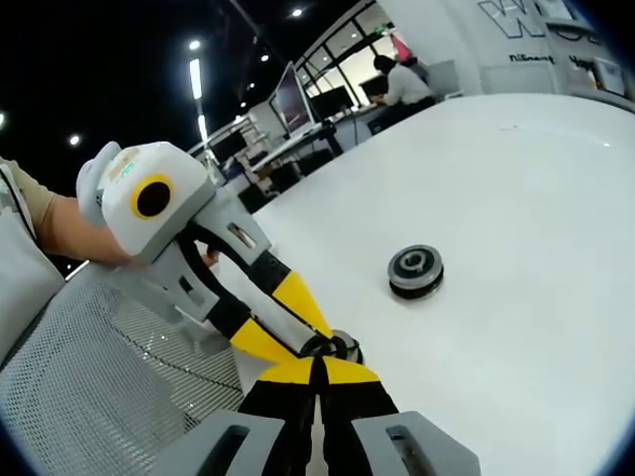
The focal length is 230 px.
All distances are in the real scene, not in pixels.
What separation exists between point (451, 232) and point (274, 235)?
0.281 meters

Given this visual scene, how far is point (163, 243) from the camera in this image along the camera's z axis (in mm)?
132

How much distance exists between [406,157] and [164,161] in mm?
408

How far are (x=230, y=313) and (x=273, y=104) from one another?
5401 millimetres

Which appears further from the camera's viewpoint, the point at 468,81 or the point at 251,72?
the point at 251,72

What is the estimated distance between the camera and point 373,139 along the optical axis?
668 mm

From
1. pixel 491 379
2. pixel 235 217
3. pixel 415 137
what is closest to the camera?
pixel 491 379

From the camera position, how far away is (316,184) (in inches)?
20.77

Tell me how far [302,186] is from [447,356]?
1.739ft

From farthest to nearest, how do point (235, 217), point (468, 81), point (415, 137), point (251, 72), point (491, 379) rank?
1. point (251, 72)
2. point (468, 81)
3. point (415, 137)
4. point (235, 217)
5. point (491, 379)

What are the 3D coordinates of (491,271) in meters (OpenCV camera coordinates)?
(0.127, 0.023, 0.130)

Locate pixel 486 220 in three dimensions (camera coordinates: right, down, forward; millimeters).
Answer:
(156, -17, 170)

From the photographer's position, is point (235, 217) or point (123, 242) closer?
point (123, 242)

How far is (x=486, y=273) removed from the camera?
131mm

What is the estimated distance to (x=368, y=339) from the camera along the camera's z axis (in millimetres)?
144

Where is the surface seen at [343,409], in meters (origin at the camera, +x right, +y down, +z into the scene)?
(0.009, 0.055, 0.058)

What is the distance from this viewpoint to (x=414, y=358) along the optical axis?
0.115 meters

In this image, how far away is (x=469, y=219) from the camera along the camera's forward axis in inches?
7.23

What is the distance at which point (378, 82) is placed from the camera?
2.694 m

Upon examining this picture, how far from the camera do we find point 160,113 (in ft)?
8.657

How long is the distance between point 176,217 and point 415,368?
0.175 metres

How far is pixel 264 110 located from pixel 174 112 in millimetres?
2082

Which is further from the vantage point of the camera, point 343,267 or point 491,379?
point 343,267
